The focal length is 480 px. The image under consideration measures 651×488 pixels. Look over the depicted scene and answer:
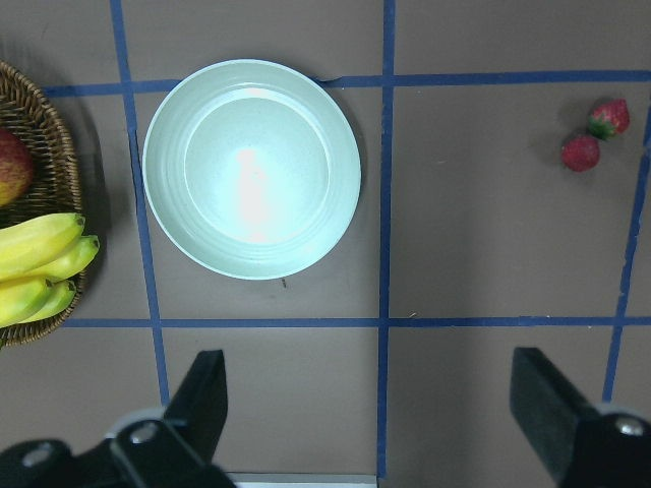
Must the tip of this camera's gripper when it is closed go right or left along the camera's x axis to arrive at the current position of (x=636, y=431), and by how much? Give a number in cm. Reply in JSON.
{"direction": "right", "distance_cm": 4.9}

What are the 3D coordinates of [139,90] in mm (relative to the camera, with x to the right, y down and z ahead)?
(-177, -139, 434)

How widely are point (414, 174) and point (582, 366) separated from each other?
272mm

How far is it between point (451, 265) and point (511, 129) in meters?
0.139

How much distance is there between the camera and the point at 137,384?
0.520 meters

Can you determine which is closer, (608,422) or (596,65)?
(608,422)

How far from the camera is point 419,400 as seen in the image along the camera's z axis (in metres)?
0.514

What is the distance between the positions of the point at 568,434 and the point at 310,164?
1.179 feet

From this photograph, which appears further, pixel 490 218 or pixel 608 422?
pixel 490 218

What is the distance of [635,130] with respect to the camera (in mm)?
432

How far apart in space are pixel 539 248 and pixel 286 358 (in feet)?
0.918

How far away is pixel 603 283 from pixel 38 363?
0.599 metres

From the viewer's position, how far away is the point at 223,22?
417 mm

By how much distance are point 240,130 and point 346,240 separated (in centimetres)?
14.4

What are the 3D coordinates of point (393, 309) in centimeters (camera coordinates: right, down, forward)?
(6.1, 6.8, 48.6)

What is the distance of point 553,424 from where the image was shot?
0.379ft

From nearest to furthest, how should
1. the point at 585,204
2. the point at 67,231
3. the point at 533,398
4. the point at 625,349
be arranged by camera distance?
the point at 533,398
the point at 67,231
the point at 585,204
the point at 625,349

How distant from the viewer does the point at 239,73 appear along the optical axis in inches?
16.12

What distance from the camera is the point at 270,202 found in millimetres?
452

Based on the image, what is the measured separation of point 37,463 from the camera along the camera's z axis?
89mm

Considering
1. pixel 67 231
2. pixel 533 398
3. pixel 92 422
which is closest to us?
pixel 533 398

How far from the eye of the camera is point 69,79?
0.433 meters

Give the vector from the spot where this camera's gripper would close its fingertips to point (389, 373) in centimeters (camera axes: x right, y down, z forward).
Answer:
(4.7, 10.1, 34.7)

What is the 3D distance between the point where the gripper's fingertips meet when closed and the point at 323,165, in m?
0.302

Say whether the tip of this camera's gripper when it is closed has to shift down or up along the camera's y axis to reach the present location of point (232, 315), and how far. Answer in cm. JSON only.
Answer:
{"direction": "down", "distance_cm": 3.7}

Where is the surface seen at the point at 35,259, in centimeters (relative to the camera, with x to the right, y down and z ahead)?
(-24.2, 1.4, 38.5)

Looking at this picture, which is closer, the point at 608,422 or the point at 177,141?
the point at 608,422
